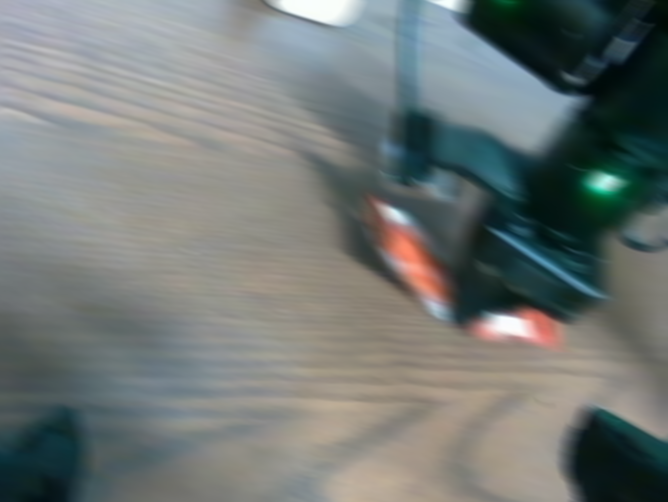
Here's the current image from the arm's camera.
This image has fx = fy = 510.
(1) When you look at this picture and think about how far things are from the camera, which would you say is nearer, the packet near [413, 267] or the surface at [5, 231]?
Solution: The surface at [5, 231]
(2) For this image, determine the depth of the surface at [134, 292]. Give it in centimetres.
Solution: 25.4 cm
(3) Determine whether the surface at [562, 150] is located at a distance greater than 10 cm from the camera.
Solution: Yes
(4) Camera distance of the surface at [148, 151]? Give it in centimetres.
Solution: 30.8 cm
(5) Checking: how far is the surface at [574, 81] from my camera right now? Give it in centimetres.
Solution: 23.5 cm
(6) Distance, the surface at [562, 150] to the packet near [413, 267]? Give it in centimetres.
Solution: 11.3 cm
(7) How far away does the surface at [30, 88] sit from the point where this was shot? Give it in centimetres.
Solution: 29.2 cm
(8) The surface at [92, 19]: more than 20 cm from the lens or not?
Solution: Yes
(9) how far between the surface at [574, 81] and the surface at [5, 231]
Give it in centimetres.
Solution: 27.5 cm
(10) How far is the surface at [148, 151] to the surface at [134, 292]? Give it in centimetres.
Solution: 9.8 cm
